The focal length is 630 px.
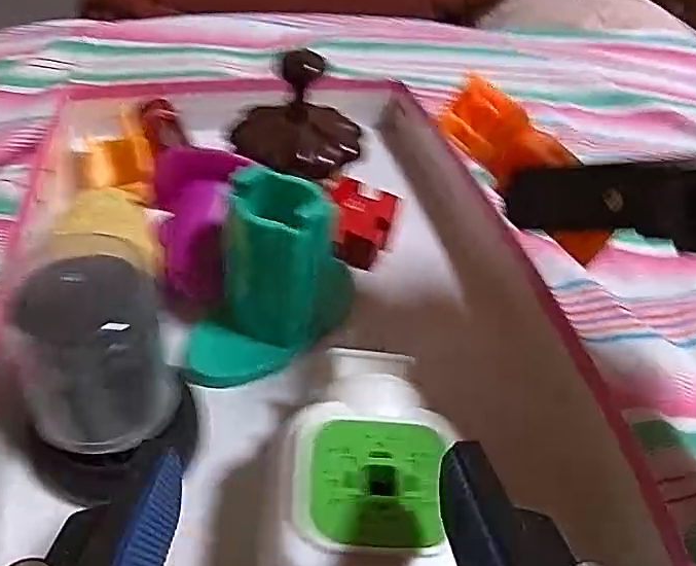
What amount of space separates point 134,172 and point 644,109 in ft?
1.294

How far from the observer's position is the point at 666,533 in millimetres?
151

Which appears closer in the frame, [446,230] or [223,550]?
[223,550]

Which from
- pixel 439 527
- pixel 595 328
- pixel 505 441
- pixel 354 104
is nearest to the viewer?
pixel 439 527

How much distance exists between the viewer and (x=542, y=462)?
0.653 feet

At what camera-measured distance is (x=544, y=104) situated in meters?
0.444

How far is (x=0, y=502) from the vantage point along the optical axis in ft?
0.510

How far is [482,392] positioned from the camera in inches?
8.64

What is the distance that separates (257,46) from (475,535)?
1.386 ft

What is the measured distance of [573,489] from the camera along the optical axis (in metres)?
0.192

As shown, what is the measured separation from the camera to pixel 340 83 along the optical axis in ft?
1.110

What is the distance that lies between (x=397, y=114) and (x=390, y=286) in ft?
0.434

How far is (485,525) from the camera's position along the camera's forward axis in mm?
89

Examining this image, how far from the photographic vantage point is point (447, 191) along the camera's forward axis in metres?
0.293

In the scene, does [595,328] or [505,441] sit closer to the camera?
[505,441]

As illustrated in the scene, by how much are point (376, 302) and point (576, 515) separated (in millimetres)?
111

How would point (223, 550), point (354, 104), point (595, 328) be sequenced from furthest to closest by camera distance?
point (354, 104) → point (595, 328) → point (223, 550)

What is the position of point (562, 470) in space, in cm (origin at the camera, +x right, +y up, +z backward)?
(7.2, -6.2, -19.7)

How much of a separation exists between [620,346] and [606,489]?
83mm

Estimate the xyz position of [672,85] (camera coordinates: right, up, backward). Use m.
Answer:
(0.323, 0.193, -0.545)

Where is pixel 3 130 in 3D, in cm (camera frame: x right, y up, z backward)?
(-19.7, 8.8, -31.7)

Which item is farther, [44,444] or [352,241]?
[352,241]

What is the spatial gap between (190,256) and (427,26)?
15.24 inches
